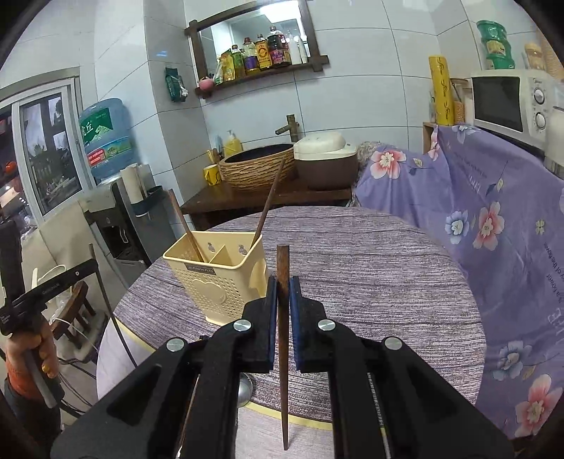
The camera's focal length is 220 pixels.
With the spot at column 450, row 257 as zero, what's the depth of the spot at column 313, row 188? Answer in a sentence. From the camera, the spot at column 313, row 188 is more distant than the spot at column 450, row 257 by 45.8 cm.
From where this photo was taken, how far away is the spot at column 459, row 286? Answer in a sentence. The distance between the camera and the spot at column 459, row 286 comes out to 28.4 cm.
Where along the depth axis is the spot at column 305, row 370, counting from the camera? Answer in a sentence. The spot at column 305, row 370 appears at a camera distance of 6.3 cm.
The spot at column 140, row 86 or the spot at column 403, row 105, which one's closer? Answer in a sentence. Comparing how far the spot at column 403, row 105 and the spot at column 140, row 86 are from the camera, the nearer is the spot at column 140, row 86.
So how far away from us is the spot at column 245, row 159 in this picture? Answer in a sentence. From the lens, the spot at column 245, row 159 is about 110.3 cm away.
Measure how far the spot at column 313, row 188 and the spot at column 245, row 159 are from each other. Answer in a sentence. The spot at column 313, row 188 and the spot at column 245, row 159 are 48.2 cm apart.
